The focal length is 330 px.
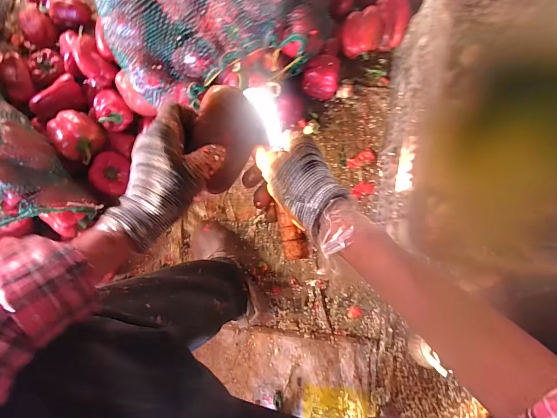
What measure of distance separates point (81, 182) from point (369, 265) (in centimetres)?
69.8

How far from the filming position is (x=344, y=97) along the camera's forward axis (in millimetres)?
790

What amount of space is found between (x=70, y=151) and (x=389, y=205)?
2.255ft

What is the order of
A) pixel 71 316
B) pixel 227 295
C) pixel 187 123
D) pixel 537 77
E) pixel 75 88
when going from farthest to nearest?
pixel 75 88
pixel 537 77
pixel 227 295
pixel 187 123
pixel 71 316

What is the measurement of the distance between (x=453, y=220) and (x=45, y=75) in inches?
43.05

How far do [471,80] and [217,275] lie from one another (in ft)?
2.422

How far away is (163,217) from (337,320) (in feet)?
1.909

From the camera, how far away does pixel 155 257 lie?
804 millimetres

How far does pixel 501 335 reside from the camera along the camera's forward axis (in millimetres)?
244

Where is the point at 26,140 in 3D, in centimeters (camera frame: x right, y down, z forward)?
(-51.7, -13.9, 66.1)

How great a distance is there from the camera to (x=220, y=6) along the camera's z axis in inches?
23.53

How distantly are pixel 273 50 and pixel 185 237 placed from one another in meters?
0.465

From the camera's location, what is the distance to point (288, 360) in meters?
0.748

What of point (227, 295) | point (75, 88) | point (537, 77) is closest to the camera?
point (227, 295)

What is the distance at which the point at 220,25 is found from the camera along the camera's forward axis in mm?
613

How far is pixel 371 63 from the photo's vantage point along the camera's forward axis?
813 millimetres

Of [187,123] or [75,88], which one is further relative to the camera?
[75,88]

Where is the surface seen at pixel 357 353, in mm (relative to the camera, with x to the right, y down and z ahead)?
(180, 328, 746)

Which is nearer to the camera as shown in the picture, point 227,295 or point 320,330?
point 227,295

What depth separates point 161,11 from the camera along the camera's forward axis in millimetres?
596

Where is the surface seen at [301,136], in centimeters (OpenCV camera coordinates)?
(2.1, -6.7, 30.3)

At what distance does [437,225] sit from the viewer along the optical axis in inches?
35.14

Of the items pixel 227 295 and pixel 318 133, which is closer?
pixel 227 295
